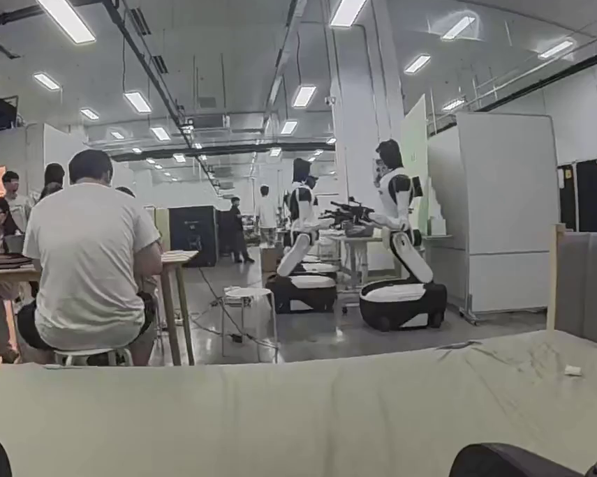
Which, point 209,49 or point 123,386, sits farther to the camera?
point 209,49

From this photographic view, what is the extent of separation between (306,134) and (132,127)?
3751 mm

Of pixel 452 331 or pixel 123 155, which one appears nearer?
pixel 452 331

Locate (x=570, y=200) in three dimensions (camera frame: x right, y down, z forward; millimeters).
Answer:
(3316, -480, 4164)

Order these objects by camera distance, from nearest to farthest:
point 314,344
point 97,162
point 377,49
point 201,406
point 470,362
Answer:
point 201,406, point 470,362, point 97,162, point 314,344, point 377,49

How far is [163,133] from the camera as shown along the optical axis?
7.980m

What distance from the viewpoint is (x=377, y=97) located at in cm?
612.7

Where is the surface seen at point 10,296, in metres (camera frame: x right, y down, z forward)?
(-2.050, 0.406, 2.314)

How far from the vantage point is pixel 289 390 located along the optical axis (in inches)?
37.26

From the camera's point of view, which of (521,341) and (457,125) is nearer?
(521,341)

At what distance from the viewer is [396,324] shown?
3085mm

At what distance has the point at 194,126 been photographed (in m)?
8.346

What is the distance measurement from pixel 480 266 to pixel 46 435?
10.925 feet

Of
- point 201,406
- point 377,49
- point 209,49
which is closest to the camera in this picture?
point 201,406

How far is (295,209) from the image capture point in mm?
3956

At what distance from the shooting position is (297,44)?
22.670 ft

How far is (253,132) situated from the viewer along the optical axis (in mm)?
8514

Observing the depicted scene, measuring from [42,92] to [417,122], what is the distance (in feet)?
24.258

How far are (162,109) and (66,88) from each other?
2149 millimetres

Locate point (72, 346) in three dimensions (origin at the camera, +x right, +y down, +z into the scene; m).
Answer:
(-0.838, 0.407, 1.285)

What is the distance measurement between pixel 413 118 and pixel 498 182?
121.9 cm

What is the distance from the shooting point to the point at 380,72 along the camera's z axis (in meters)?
6.106

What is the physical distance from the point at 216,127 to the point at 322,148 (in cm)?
240.3
